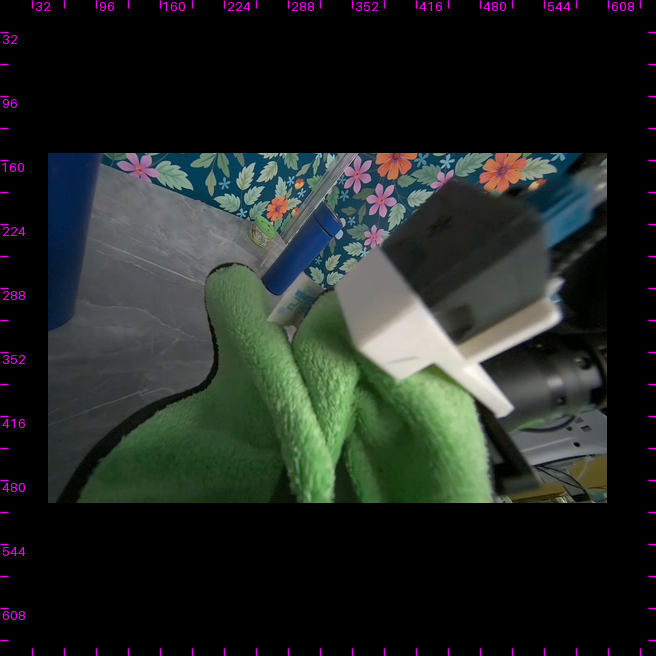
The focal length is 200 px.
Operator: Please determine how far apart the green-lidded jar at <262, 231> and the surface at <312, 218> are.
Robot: 8.3 in
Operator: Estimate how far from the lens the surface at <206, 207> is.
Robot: 19.4 in
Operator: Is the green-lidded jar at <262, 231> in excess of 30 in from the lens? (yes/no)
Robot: No
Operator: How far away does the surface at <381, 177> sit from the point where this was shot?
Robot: 24.0 in
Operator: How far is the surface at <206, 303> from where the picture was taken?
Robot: 3.0 in
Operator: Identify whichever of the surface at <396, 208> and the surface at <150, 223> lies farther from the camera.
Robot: The surface at <396, 208>
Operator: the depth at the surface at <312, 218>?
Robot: 16.0 in
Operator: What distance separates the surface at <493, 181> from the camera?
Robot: 19.8 in
